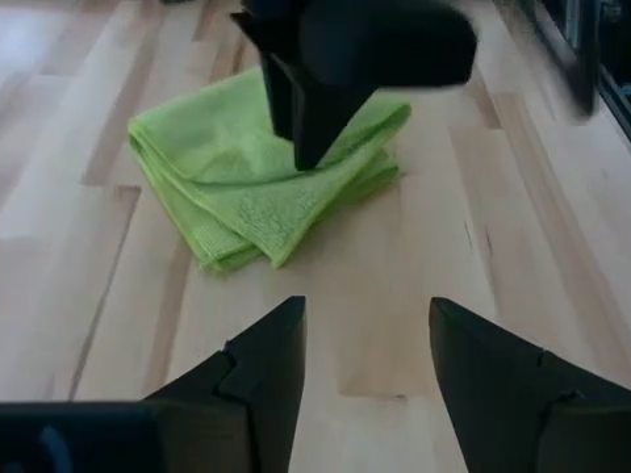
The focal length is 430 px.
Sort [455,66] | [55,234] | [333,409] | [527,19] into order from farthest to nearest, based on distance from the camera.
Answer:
1. [527,19]
2. [55,234]
3. [333,409]
4. [455,66]

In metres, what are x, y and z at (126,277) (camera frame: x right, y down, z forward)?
(-0.110, 0.024, 0.251)

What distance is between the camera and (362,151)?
0.282 m

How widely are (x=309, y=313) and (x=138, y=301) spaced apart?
9.6 centimetres

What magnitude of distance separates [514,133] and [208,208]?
235 mm

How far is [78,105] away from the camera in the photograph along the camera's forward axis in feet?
1.132

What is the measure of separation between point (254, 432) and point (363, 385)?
0.162m

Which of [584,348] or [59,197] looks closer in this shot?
[584,348]

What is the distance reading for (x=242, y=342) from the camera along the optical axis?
78 millimetres

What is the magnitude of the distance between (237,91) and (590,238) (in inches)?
10.75

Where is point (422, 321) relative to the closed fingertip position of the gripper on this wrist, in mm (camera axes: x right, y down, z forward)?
(45, 27, 124)

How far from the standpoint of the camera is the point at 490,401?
0.072 metres

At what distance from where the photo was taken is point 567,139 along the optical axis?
12.49 inches

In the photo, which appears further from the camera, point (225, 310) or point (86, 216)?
point (86, 216)

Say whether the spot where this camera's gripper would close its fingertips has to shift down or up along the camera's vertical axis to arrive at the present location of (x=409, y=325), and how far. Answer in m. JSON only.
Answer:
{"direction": "down", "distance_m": 0.028}

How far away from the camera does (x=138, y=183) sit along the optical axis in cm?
29.5

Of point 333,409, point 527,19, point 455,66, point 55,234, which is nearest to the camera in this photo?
point 455,66

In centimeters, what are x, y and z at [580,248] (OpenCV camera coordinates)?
(16.5, 0.8, 25.9)

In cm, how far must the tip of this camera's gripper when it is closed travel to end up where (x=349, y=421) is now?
11.6

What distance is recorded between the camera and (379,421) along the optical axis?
20.2cm

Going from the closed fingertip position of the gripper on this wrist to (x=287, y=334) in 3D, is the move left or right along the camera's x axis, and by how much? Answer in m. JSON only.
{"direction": "left", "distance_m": 0.019}

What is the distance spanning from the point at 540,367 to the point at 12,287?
278 mm

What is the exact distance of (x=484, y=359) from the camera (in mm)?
74

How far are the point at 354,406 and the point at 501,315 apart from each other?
9.7 cm

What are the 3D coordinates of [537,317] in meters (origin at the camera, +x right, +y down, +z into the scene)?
(0.124, 0.045, 0.232)

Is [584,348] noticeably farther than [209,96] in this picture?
No

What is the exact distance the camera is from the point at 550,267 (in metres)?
0.251
